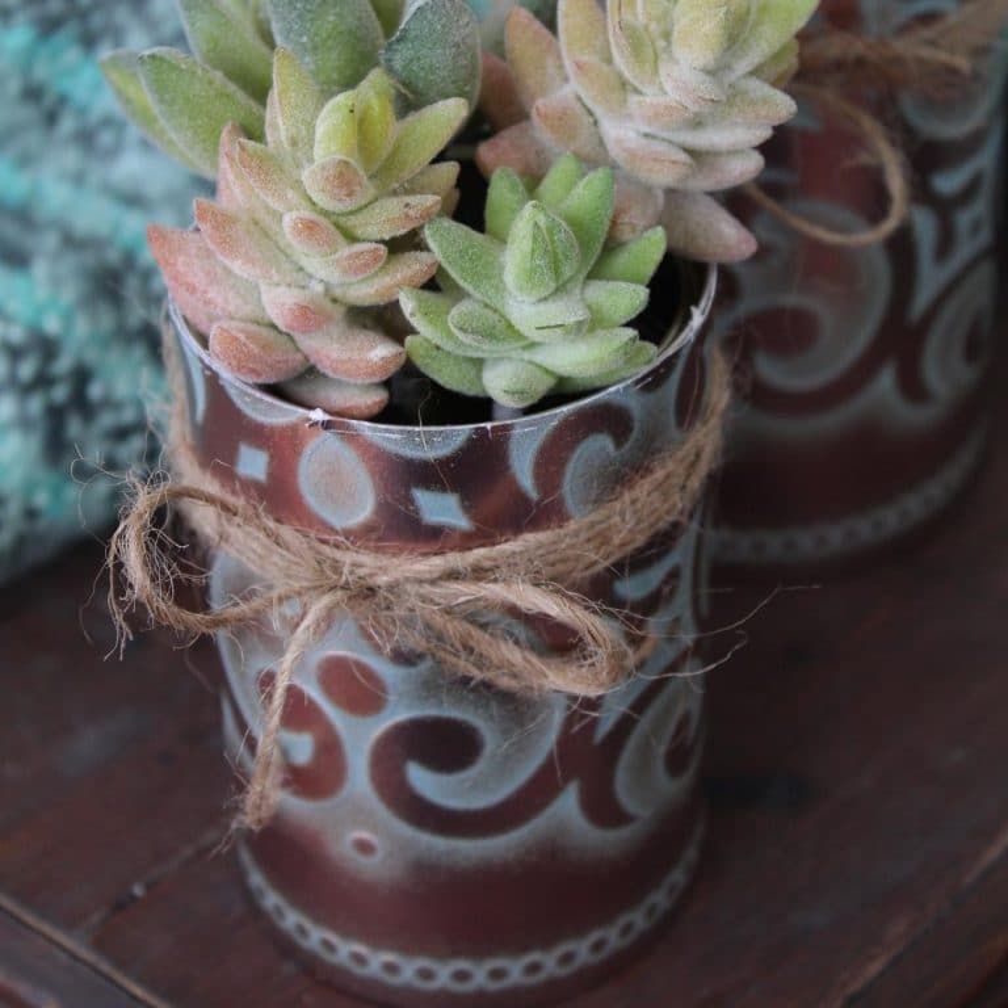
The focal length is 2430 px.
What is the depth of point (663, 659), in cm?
36.4
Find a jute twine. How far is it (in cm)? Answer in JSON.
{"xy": [408, 582], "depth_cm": 33.3}
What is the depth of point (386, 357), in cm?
32.2
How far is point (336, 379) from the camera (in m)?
0.333
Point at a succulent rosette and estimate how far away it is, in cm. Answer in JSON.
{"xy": [315, 238], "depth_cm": 31.5}
